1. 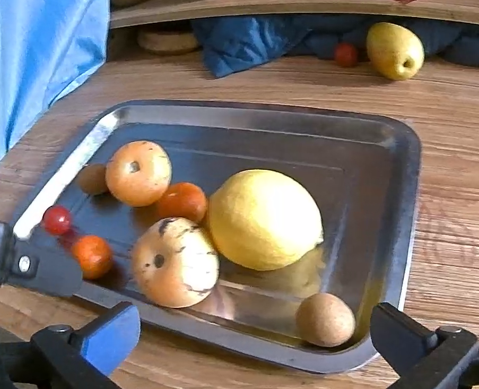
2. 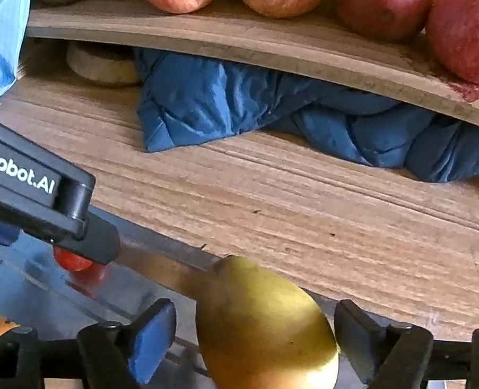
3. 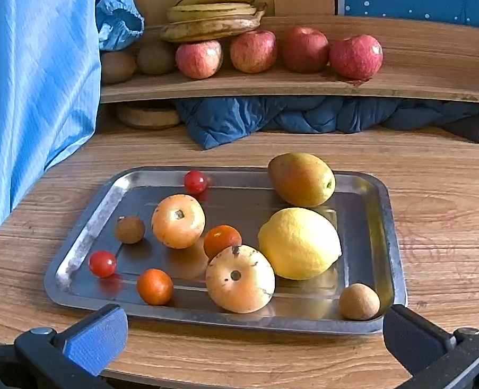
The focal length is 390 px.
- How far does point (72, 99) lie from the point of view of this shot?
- Roughly 0.482 m.
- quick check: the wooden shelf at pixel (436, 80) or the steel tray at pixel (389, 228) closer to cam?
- Looks like the steel tray.
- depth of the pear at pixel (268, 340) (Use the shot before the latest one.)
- That's 0.115 m.
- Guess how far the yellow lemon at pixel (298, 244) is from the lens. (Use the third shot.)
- It's roughly 0.288 m from the lens.
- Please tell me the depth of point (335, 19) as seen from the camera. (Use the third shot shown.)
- Approximately 0.519 m.
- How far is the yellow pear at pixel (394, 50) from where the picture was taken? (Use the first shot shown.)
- I'd estimate 0.314 m.
